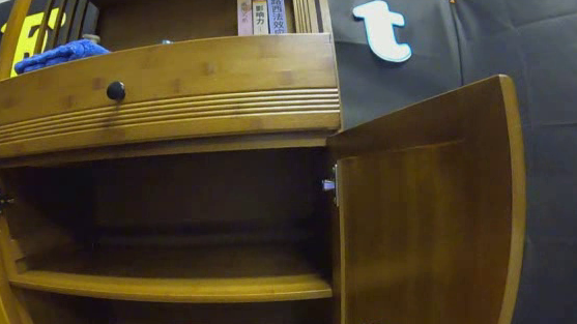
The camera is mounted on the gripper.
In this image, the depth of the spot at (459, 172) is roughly 0.176 meters.
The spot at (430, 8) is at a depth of 1.150 meters.
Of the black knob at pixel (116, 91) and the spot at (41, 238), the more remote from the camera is the spot at (41, 238).
